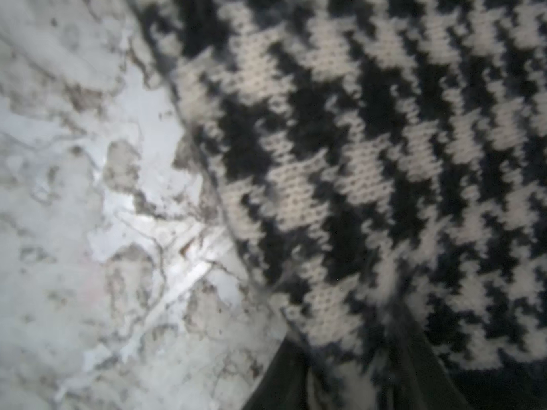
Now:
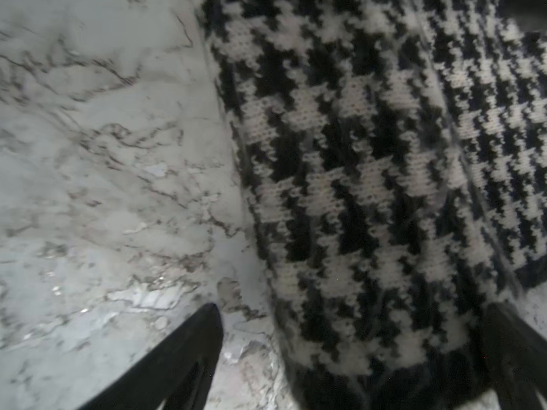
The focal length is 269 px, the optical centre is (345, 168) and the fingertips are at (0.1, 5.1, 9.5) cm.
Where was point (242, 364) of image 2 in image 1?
[110, 269]
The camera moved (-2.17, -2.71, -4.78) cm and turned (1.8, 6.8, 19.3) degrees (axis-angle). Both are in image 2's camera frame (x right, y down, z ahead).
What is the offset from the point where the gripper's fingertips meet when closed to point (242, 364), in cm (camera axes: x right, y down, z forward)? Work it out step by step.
Match in image 1: (110, 269)
Lens distortion: small
Without the rotation = (110, 269) rotated by (-1.8, -6.8, -19.3) degrees = (100, 379)
Disparity in x = 100 - 242 = -142 px
Pixels from centre = 100 - 345 = -245 px
Depth = (focal length * move right - pixels from centre * move ahead) / disparity = (269 * (-2.17) - (-245) * (-4.78)) / (-142) = (-583.73 - 1171.1) / (-142) = -1754.83 / (-142) = 12.4 cm
Right of the camera: about -4.7 cm
Down from the camera: about 8.5 cm
From the fingertips = (right, down, depth) - fingertips = (-4.7, 8.5, 12.4) - (0.1, 5.1, 9.5) = (-4.8, 3.4, 2.9) cm
Between the fingers? no
